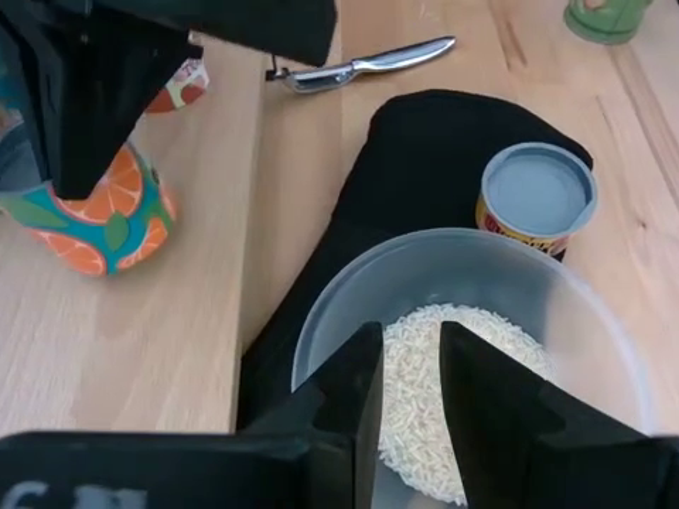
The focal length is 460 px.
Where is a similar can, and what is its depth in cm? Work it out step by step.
Pixel: (536, 198)
Opposite edges: (483, 173), (591, 214)
Size in the image = √((591 - 483)² + (214 - 173)²) = 116 px
Physical size ≈ 6.5 cm
Distance = focal length · physical size / size in the image = 460 · 6.5 / 116 = 25.8 cm
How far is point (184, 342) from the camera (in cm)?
22.2
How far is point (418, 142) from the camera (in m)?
0.313
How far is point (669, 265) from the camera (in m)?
0.302
